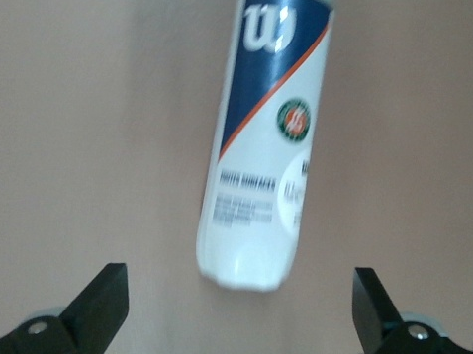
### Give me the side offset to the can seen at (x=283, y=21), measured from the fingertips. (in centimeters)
Right: 2.2 centimeters

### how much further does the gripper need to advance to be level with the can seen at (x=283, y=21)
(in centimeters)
About 10.6 centimeters

